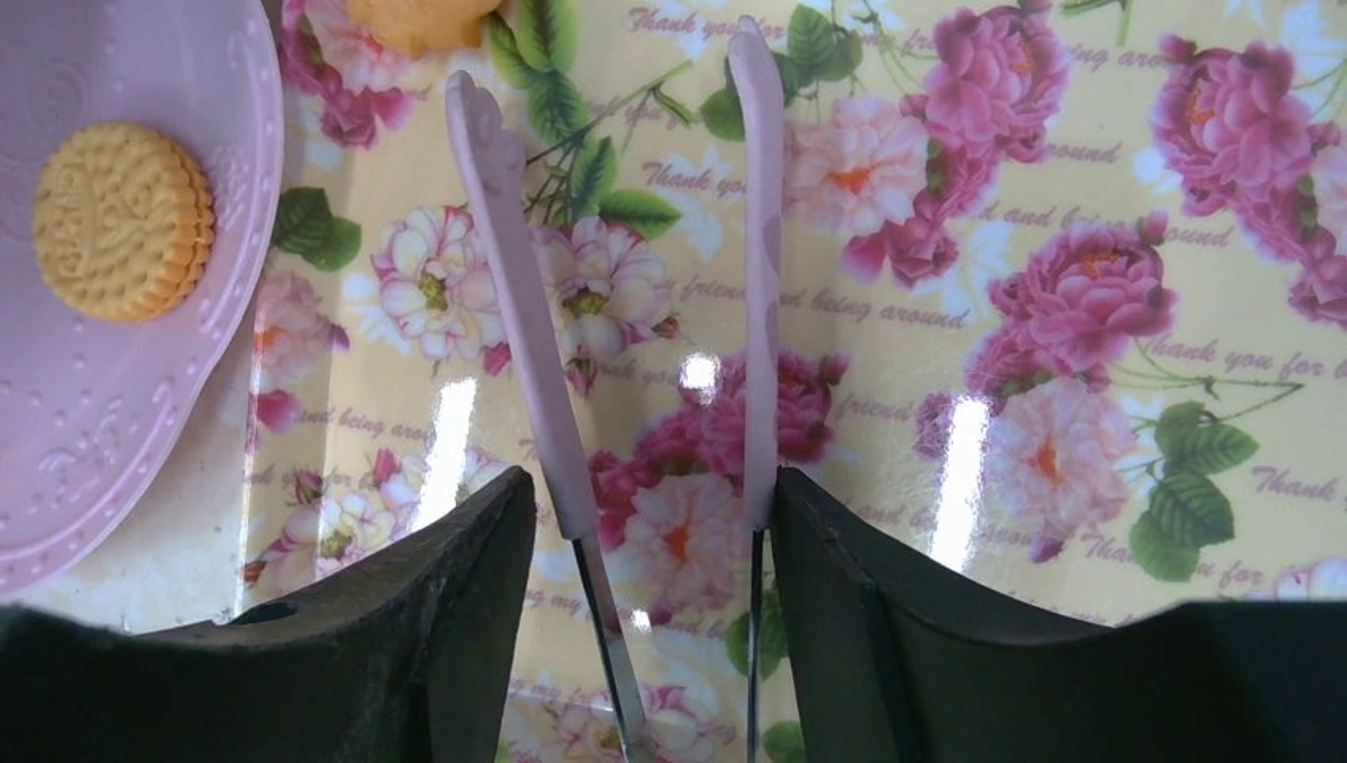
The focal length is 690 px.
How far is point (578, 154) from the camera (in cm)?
15.9
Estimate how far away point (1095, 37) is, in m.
0.141
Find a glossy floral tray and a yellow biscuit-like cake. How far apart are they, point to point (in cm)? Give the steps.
Glossy floral tray: pixel (1063, 317), depth ≈ 14.3 cm
Yellow biscuit-like cake: pixel (124, 218), depth ≈ 16.4 cm
Offset in the image plane ≈ 21.6 cm
Depth offset = 16.4 - 14.3 = 2.1 cm
Distance = √(offset in the image plane² + depth offset²) = √(21.6² + 2.1²) = 21.7 cm
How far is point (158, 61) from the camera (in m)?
0.174
